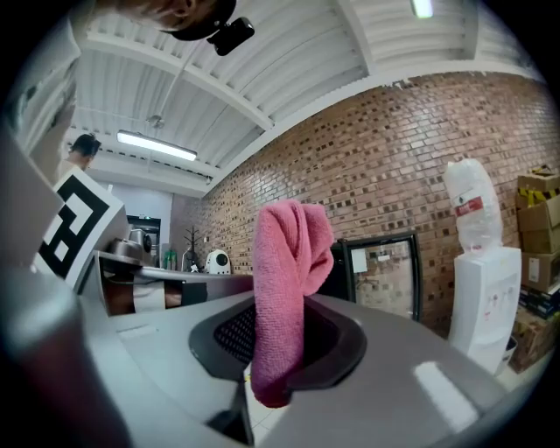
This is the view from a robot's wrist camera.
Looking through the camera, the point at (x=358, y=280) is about 52.2 cm away.
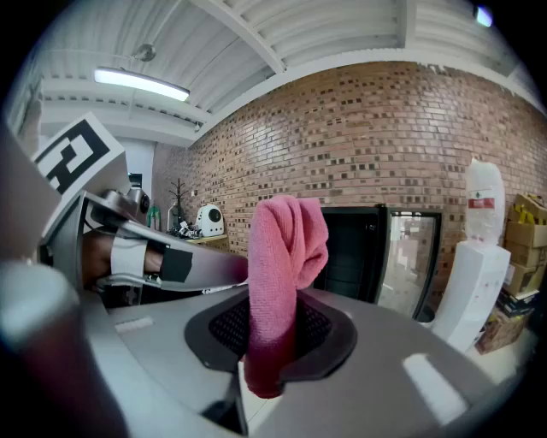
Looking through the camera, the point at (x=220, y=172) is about 159.6 cm away.
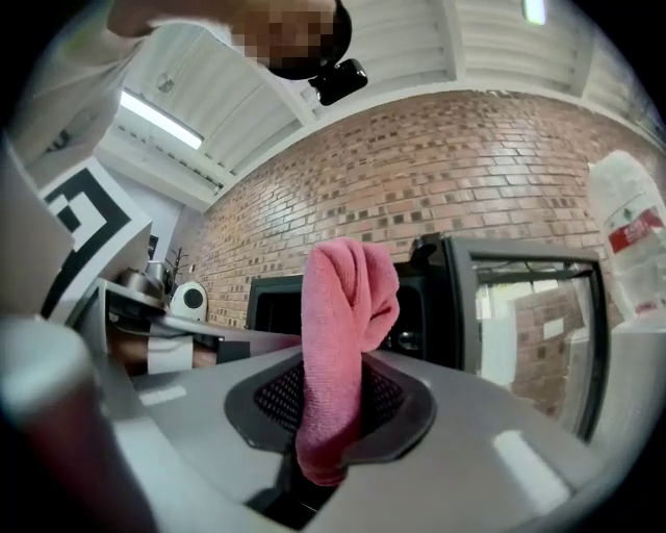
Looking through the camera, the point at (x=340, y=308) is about 7.9 cm away.
